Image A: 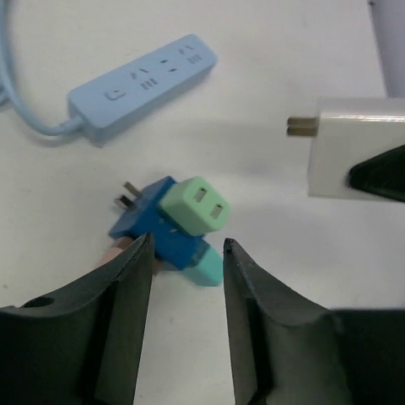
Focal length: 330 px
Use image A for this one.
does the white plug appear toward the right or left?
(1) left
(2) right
(2) right
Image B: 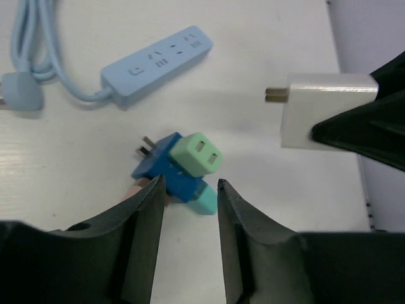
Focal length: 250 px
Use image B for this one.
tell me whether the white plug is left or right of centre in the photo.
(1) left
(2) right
(2) right
